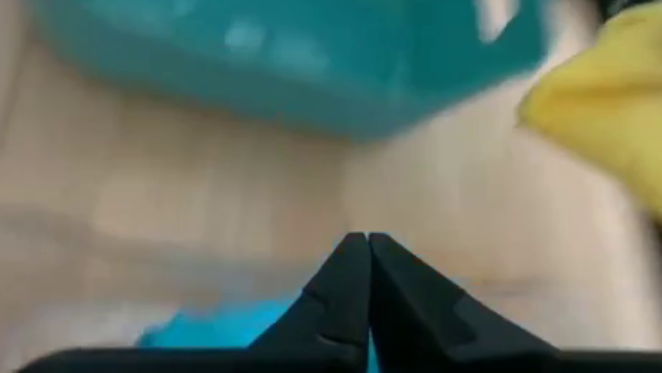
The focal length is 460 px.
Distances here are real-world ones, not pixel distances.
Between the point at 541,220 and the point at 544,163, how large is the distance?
51mm

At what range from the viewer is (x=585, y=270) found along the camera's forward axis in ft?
1.158

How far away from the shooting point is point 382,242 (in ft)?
0.326

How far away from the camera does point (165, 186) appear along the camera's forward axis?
0.242 meters

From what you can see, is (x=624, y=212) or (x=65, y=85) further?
(x=624, y=212)

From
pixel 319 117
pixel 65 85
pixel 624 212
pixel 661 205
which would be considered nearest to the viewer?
pixel 661 205

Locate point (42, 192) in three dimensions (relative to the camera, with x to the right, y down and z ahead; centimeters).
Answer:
(-13.7, 0.3, 21.7)

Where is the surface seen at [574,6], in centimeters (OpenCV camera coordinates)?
(24.8, -18.4, 47.0)

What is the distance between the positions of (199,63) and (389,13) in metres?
0.181

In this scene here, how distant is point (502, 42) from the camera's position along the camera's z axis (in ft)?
0.852

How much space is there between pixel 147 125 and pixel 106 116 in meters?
0.021

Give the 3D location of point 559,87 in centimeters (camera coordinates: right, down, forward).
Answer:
(10.6, -4.6, 21.5)

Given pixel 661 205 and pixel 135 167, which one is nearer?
pixel 661 205

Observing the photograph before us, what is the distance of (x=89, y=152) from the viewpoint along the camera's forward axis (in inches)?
9.11

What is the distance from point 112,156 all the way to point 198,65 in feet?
0.215

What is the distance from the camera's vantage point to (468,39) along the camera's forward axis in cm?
28.8

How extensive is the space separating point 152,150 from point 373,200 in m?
0.135

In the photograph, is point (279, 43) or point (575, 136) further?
point (279, 43)

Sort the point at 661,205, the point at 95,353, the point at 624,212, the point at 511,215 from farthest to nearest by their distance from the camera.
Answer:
the point at 624,212 → the point at 511,215 → the point at 661,205 → the point at 95,353

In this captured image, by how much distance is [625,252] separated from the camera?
379 millimetres

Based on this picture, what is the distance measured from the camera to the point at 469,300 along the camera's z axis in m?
0.073

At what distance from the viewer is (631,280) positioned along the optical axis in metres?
0.370

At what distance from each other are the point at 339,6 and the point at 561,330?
27.6 centimetres
